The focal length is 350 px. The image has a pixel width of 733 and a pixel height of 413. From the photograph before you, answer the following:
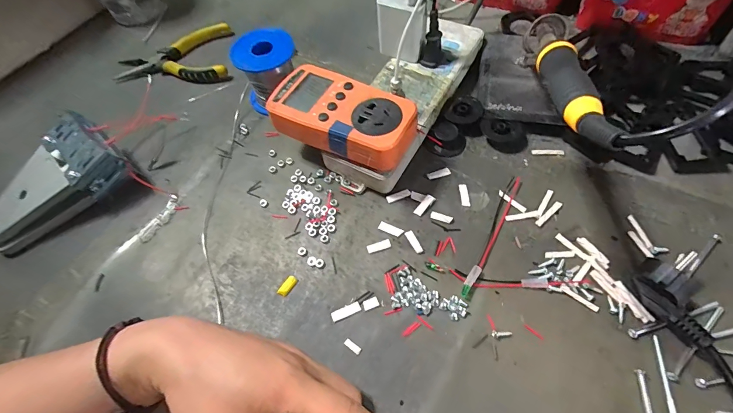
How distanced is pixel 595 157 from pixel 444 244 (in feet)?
0.584

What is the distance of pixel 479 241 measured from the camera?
0.984 ft

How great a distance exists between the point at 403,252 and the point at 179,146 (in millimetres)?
286

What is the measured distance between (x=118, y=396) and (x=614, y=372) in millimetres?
321

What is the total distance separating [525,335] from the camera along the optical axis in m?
0.259

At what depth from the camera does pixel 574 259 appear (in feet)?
0.934

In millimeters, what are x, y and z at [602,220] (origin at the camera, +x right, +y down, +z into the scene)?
(204, 12, 302)

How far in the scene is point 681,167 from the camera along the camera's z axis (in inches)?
12.68

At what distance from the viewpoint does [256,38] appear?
1.245 ft

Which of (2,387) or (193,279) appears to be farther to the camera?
(193,279)

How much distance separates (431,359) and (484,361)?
3.8cm

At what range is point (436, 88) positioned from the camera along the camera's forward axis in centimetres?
36.2

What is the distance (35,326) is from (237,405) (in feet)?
0.832

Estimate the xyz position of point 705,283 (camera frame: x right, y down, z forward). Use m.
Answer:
(0.262, 0.059, 0.270)

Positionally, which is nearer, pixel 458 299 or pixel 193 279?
pixel 458 299

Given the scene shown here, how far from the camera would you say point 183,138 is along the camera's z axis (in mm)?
408

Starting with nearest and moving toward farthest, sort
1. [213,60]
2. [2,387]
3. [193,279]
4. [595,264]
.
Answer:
[2,387] → [595,264] → [193,279] → [213,60]

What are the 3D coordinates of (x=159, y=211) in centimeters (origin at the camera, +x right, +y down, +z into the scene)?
(-20.8, 0.5, 35.1)

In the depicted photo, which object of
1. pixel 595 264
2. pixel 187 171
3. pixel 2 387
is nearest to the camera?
pixel 2 387

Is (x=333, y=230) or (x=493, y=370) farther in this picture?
(x=333, y=230)

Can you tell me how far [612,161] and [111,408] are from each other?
440 millimetres

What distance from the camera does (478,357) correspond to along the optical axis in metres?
0.255

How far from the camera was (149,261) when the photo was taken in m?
0.328
